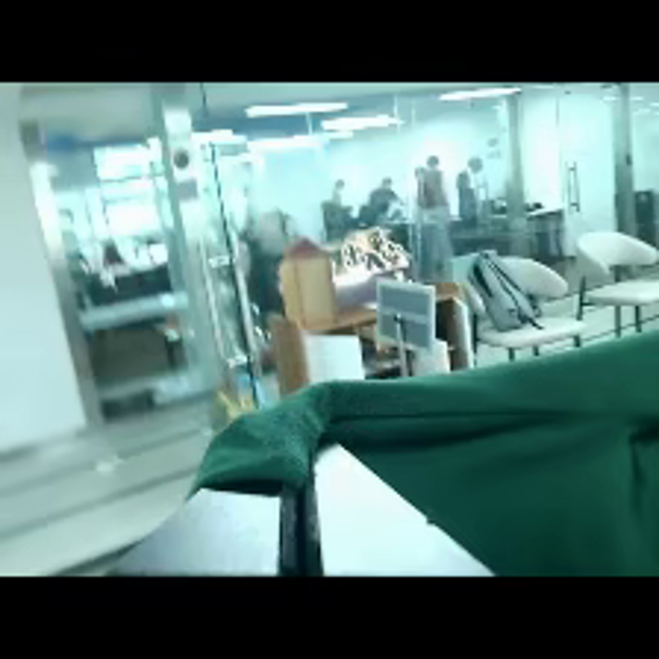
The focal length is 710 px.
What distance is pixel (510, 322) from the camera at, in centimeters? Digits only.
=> 332.4
